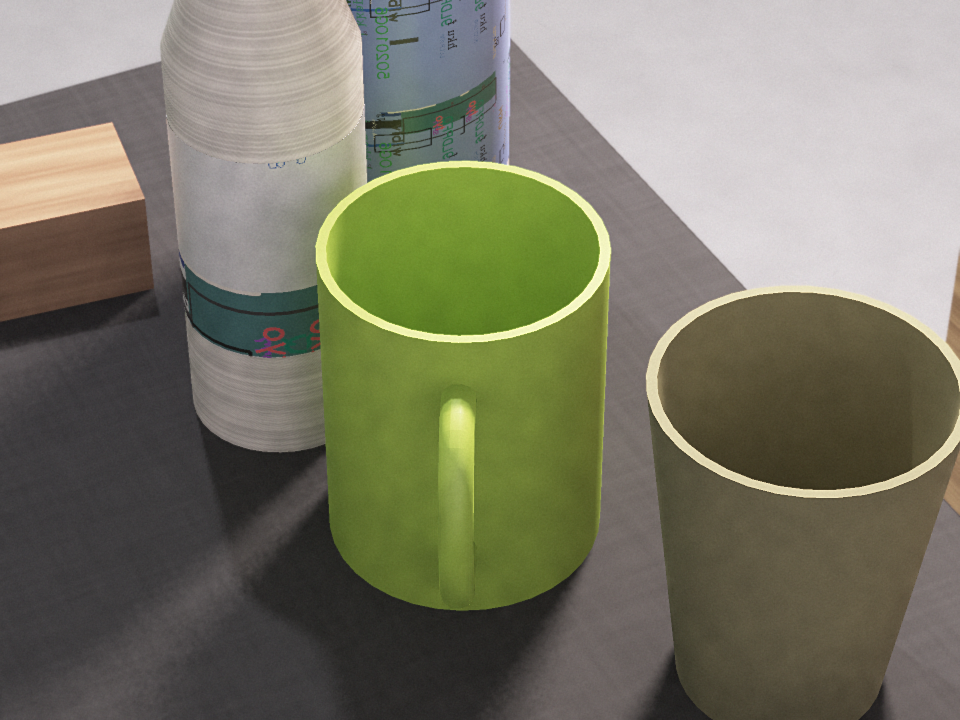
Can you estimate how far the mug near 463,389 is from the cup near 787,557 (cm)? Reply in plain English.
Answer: Roughly 10.4 centimetres.
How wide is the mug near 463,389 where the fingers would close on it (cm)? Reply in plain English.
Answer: About 8.3 centimetres, judging by the image.
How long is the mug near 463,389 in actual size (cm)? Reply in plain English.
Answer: Around 13.7 centimetres, longest side.
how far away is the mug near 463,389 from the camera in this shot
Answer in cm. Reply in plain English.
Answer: Estimated at 73.3 centimetres.
